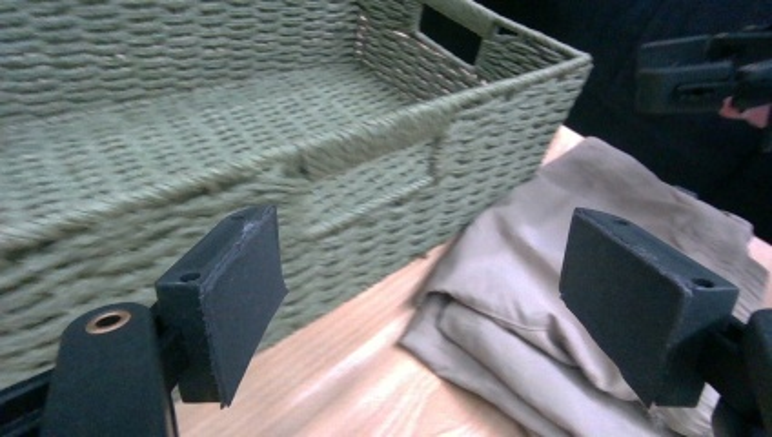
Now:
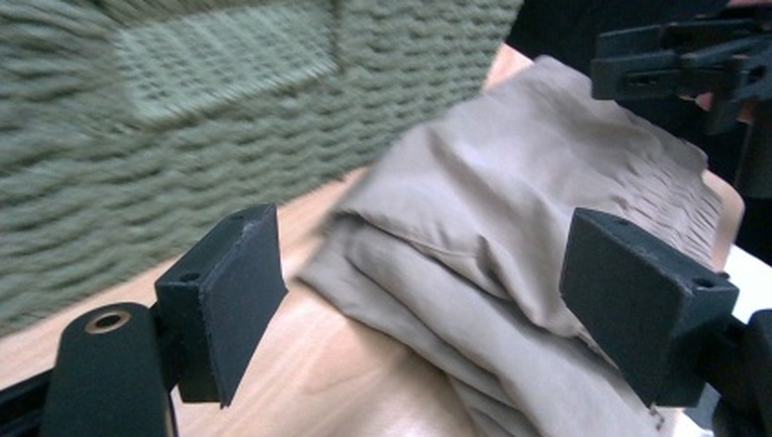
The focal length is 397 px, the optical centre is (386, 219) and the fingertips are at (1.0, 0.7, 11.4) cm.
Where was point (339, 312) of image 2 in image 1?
[434, 373]
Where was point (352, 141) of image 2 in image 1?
[435, 227]
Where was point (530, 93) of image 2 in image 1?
[580, 172]
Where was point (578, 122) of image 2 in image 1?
[625, 199]
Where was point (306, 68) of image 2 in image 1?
[412, 184]
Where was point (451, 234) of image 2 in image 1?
[526, 312]
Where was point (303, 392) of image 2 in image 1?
out of view
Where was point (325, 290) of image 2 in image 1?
[422, 355]
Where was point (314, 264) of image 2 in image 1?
[411, 332]
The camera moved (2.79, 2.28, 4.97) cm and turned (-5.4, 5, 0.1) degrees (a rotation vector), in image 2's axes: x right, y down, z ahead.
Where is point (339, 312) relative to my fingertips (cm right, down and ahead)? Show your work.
Match in image 1: (434, 373)
Lens distortion: small
Corrected for the turn = (434, 373) rotated by (5.4, -5, -0.1) degrees = (398, 330)
Parallax in x = 398 − 339 = 59 px
Pixels from centre = 398 − 386 = 12 px
Depth = (focal length × move right − pixels from centre × move ahead) / parallax = (397 × 2.79 − 12 × 4.97) / 59 = (1107.63 − 59.64) / 59 = 1047.99 / 59 = 17.8 cm
Right of the camera = (x − centre x) × depth / focal length = (339 − 386) × 17.8 / 397 = -2.1 cm
Down from the camera = (y − centre y) × depth / focal length = (312 − 219) × 17.8 / 397 = 4.2 cm
From the fingertips = (right, down, depth) − fingertips = (-2.1, 4.2, 17.8) − (1.0, 0.7, 11.4) = (-3.1, 3.5, 6.4) cm
If I closed now, would that point be between the fingertips? no
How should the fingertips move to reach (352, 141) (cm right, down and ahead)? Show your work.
Match in image 1: (435, 227)
Lens distortion: small
Corrected for the turn = (435, 227) rotated by (5.4, -5, -0.1) degrees = (400, 190)
Parallax in y = 190 − 141 = 49 px
Pixels from centre = 190 − 219 = -29 px
Depth = (focal length × move down − pixels from centre × move ahead) / parallax = (397 × 2.28 − (-29) × 4.97) / 49 = (905.16 − (-144.13)) / 49 = 1049.29 / 49 = 21.4 cm
Right of the camera = (x − centre x) × depth / focal length = (352 − 386) × 21.4 / 397 = -1.8 cm
Down from the camera = (y − centre y) × depth / focal length = (141 − 219) × 21.4 / 397 = -4.2 cm
From the fingertips = (right, down, depth) − fingertips = (-1.8, -4.2, 21.4) − (1.0, 0.7, 11.4) = (-2.8, -4.9, 10.0) cm
If I closed now, would that point be between the fingertips? no
